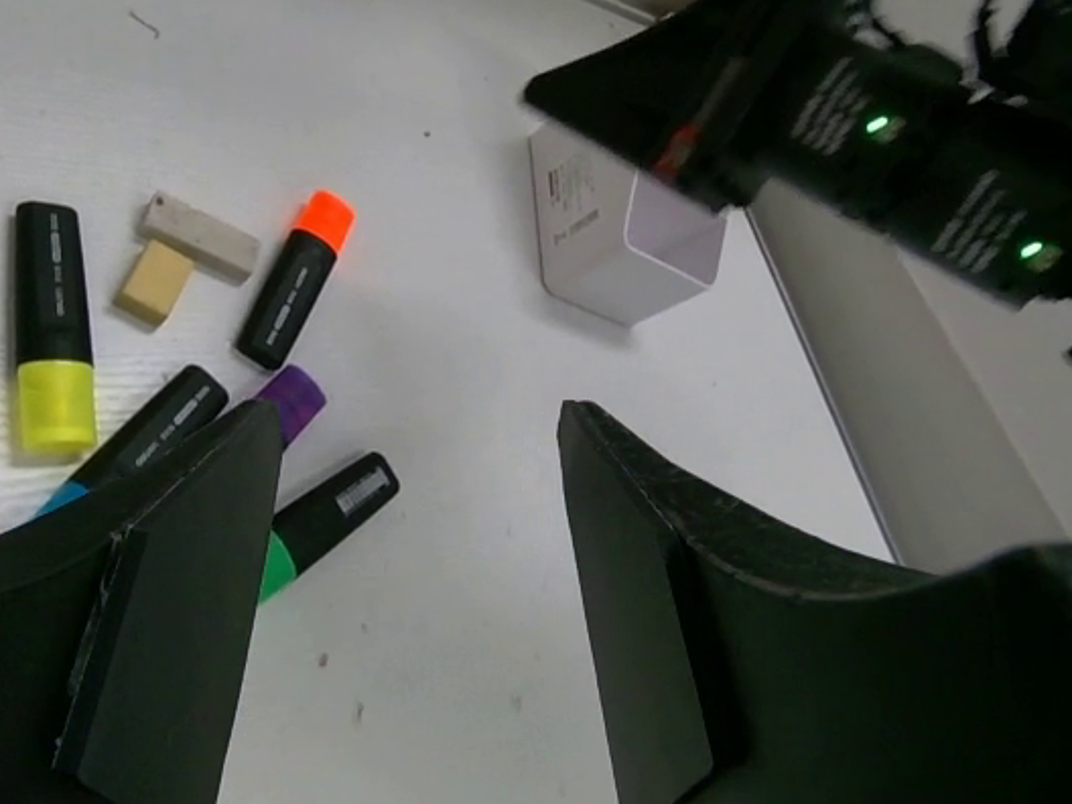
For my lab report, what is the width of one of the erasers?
My estimate is 0.02 meters.
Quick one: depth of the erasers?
Somewhere near 0.36 meters.
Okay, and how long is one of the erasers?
It measures roughly 0.04 meters.
